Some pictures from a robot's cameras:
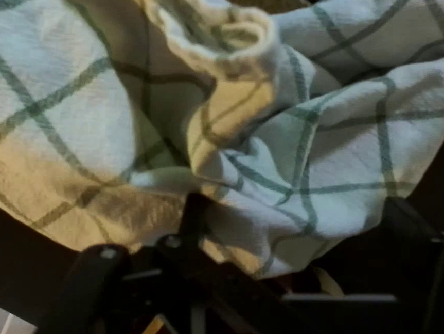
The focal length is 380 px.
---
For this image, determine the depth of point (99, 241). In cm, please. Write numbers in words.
Seventeen centimetres
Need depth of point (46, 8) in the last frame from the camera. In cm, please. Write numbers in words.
Fifteen centimetres
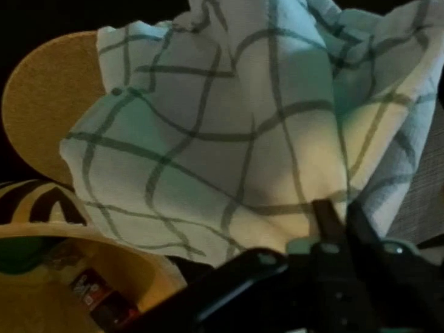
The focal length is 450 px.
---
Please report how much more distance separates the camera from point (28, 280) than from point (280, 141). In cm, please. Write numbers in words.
Thirty-eight centimetres
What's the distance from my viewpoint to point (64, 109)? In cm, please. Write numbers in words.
Forty-five centimetres
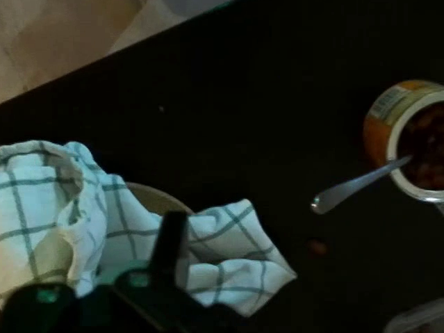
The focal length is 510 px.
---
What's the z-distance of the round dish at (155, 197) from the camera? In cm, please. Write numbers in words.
Forty-three centimetres
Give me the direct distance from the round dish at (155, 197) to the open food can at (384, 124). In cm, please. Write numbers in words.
Nineteen centimetres
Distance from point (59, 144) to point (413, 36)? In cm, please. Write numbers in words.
Twenty-nine centimetres
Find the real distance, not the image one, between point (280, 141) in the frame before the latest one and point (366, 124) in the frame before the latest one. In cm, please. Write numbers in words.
Three centimetres
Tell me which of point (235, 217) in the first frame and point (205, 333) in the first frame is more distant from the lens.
Point (235, 217) in the first frame
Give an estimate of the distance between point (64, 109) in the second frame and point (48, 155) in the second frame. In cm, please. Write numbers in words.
Six centimetres
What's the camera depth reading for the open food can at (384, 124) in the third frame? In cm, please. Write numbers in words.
Thirty-nine centimetres
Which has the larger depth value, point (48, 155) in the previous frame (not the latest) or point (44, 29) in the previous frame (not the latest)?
Point (48, 155) in the previous frame (not the latest)
